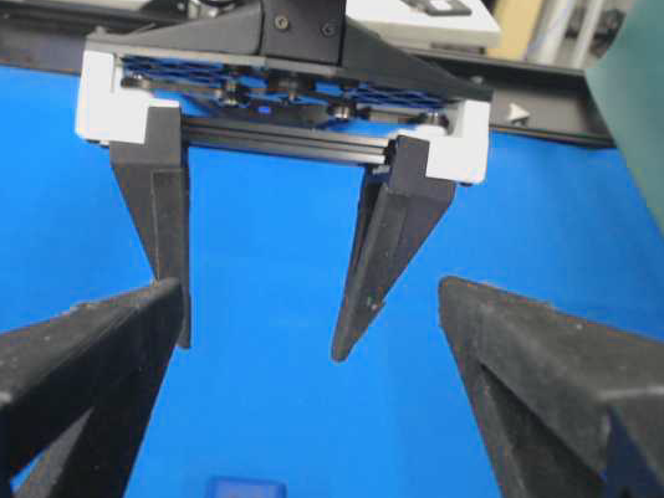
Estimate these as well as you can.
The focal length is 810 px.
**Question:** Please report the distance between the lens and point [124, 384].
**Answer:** 0.130 meters.

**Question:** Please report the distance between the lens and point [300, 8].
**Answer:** 0.258 meters.

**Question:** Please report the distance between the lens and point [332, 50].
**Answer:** 0.257 meters.

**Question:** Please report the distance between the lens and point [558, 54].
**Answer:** 2.550 meters.

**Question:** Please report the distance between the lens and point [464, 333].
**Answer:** 0.143 meters.

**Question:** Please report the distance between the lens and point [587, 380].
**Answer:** 0.094 meters.

